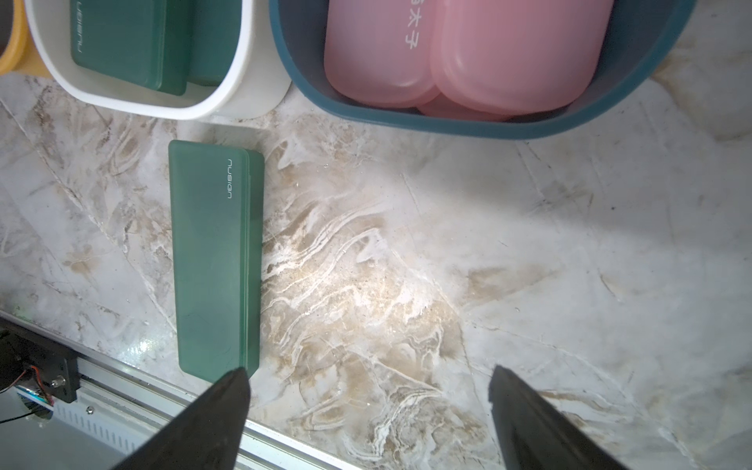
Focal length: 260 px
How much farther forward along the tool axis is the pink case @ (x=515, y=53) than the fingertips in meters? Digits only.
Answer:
0.072
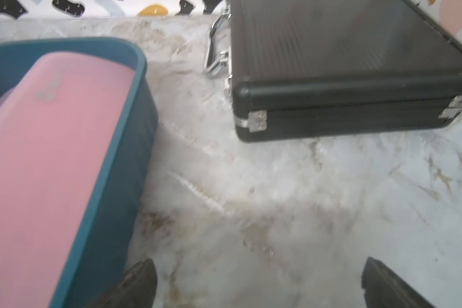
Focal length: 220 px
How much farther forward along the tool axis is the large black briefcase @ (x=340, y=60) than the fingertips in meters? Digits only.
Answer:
0.125
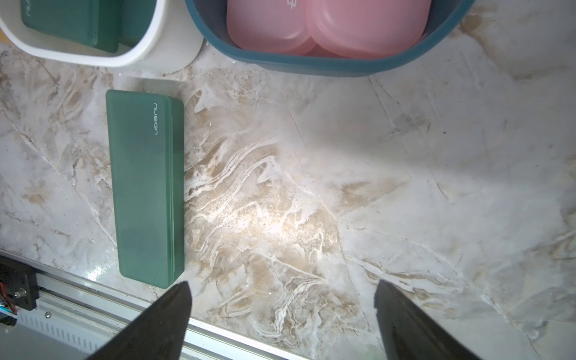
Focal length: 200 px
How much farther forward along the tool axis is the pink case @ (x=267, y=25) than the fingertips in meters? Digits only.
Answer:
0.107
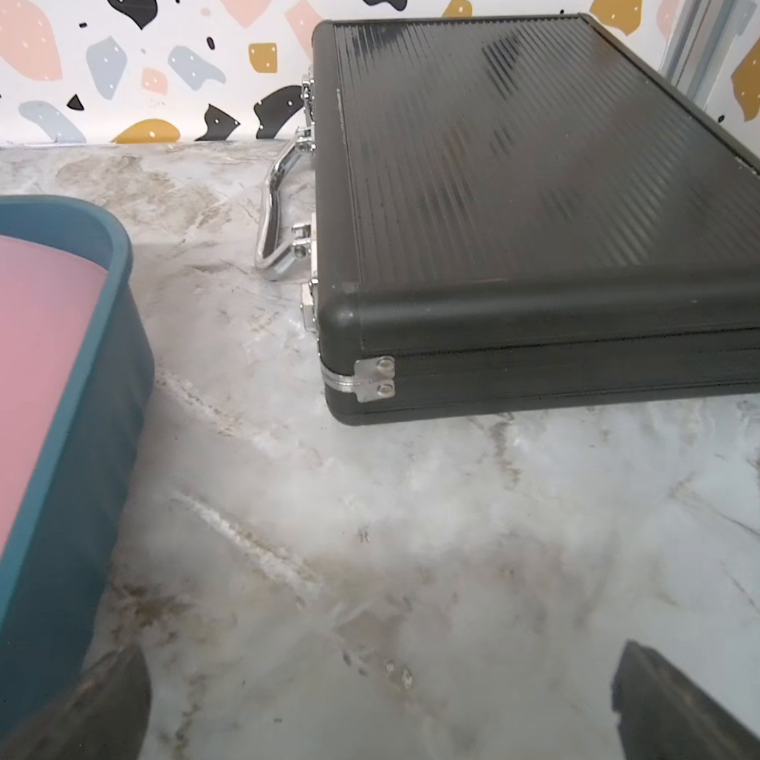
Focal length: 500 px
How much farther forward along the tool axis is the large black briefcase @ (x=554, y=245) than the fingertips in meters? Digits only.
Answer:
0.125
